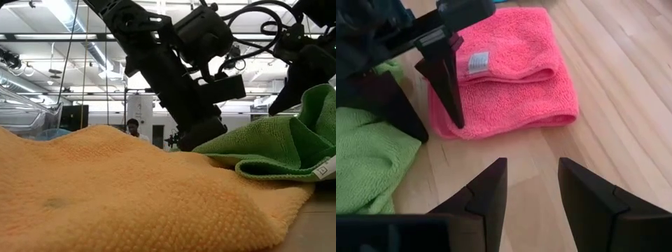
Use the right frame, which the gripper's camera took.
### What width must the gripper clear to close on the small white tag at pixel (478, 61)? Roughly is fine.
Approximately 19 mm.

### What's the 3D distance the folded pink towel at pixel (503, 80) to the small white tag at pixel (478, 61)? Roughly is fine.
Approximately 32 mm.

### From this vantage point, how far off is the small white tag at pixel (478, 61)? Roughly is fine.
Approximately 231 mm.

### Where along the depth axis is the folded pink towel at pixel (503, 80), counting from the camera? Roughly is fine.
Approximately 236 mm.

